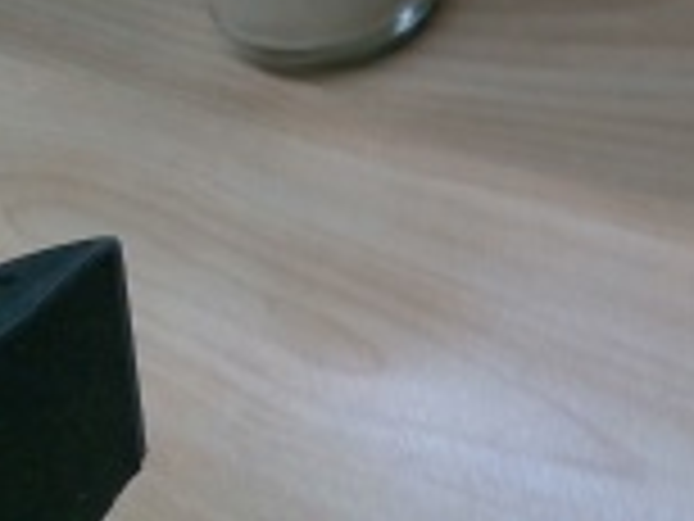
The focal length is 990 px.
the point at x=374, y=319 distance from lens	15.7 cm
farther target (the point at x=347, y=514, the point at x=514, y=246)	the point at x=514, y=246
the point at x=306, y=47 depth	20.2 cm
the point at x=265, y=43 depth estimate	20.4 cm
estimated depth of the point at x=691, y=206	15.8 cm
